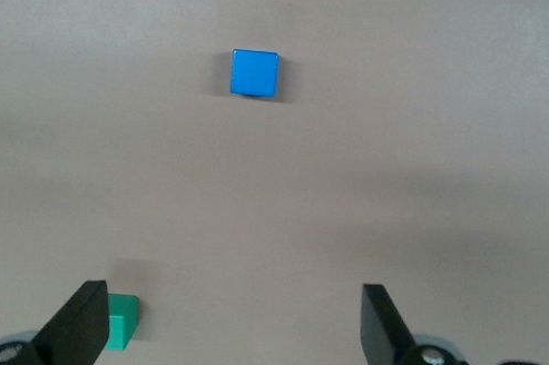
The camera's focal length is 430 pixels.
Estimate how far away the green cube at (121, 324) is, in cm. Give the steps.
Actual size ≈ 6.6 cm
Edge pixels: (120, 349), (124, 295)
Size in the image = sqrt((124 - 120)^2 + (349 - 295)^2) = 54 px
Distance = focal length * actual size / size in the image = 430 * 6.6 / 54 = 52.6 cm
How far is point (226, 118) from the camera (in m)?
0.539
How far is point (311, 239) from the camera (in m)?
0.561
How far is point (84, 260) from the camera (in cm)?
57.6
